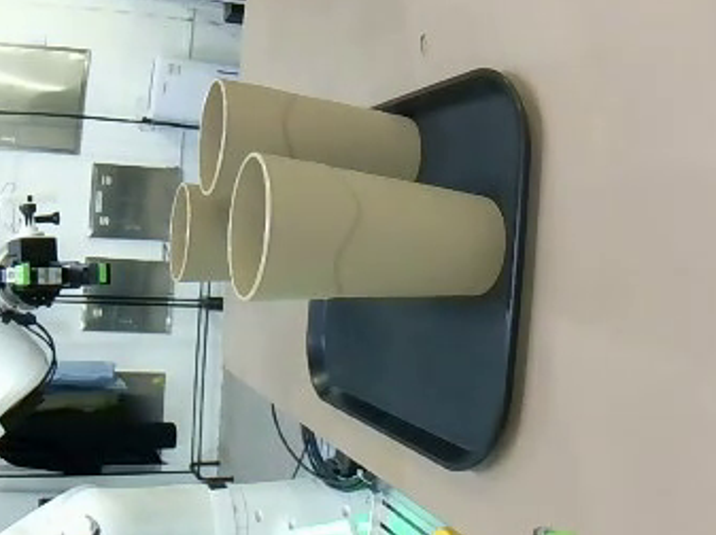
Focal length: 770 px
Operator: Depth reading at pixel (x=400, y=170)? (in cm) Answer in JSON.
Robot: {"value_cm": 57.8}
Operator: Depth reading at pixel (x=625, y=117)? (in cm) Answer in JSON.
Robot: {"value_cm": 38.4}
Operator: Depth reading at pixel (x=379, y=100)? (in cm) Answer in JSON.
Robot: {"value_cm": 66.6}
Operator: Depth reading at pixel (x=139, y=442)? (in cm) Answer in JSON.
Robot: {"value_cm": 412.2}
